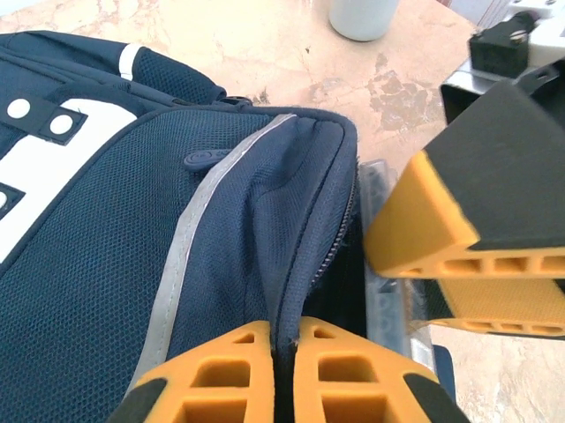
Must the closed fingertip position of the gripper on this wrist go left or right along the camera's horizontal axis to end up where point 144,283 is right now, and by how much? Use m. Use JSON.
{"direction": "left", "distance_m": 0.061}

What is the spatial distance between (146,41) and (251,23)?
12.3 centimetres

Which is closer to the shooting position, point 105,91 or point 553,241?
point 553,241

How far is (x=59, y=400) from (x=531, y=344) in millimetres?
318

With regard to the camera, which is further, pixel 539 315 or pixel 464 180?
pixel 539 315

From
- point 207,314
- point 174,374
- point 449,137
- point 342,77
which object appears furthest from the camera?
point 342,77

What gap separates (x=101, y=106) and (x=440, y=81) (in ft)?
1.164

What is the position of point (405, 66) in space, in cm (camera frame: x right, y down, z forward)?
(14.8, -17.0, 40.3)

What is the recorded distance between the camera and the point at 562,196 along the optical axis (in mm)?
70

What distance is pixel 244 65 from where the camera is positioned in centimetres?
38.0

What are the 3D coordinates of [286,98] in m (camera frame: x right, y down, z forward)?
(0.007, -0.119, 0.364)

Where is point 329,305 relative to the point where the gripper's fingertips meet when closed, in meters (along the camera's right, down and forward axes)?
(0.015, -0.002, 0.026)

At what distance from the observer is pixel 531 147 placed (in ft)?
0.260

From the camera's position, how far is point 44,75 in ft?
0.776

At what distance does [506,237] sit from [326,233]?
4.1 centimetres

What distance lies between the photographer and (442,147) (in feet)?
0.301

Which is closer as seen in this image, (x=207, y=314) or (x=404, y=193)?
(x=404, y=193)

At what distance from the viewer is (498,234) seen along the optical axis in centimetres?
7.2

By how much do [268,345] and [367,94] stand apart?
1.160ft

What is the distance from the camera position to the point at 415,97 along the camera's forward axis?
38.1cm

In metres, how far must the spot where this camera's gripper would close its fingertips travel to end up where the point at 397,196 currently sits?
0.050

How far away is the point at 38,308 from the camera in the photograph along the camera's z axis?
0.487ft

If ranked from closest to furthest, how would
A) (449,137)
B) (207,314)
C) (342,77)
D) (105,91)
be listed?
(449,137), (207,314), (105,91), (342,77)

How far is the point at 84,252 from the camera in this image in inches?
6.21

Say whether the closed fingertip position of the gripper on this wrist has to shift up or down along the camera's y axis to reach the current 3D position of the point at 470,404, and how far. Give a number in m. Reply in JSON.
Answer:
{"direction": "down", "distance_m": 0.105}

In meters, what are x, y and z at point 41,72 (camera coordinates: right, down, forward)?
(-0.164, -0.096, 0.236)

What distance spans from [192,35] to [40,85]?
209mm
